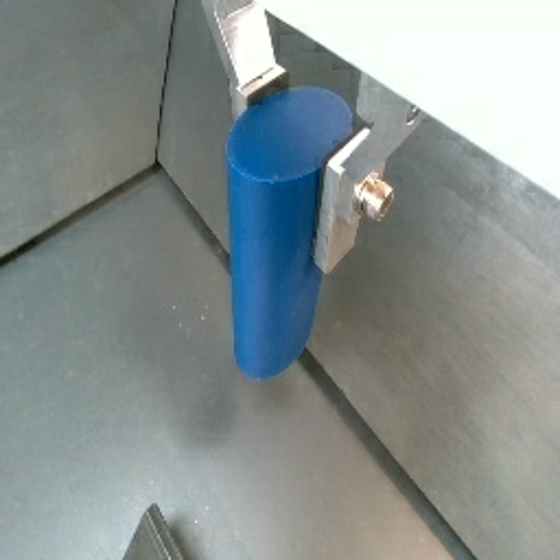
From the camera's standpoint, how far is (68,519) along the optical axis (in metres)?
0.197

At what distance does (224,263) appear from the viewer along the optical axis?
0.283m

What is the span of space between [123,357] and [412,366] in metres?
0.196

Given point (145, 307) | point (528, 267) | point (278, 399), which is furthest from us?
point (145, 307)

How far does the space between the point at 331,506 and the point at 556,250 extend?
0.543 ft

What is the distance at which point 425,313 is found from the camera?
208 millimetres

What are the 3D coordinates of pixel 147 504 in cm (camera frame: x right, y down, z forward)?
(-7.5, 9.9, 20.3)

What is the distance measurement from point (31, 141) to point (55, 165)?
0.020 m

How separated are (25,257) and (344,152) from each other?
0.281 m

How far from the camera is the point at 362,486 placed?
0.215 metres

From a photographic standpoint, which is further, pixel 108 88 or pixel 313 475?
pixel 108 88

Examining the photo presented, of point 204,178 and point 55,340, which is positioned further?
point 204,178

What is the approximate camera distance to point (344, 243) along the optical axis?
138 mm

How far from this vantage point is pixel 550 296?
18.0 cm

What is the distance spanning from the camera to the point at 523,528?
0.181m

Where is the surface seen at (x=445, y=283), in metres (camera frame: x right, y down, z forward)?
(0.103, 0.000, 0.204)

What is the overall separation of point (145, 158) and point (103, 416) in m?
0.183

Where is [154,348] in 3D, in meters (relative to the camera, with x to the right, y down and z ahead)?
(-0.087, 0.036, 0.249)

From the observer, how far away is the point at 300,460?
0.220m

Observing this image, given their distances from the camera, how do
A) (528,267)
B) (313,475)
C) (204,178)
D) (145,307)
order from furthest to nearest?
(204,178) → (145,307) → (313,475) → (528,267)

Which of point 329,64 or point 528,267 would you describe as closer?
point 528,267

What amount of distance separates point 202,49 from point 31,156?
158 millimetres

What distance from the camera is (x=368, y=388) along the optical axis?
0.728 ft
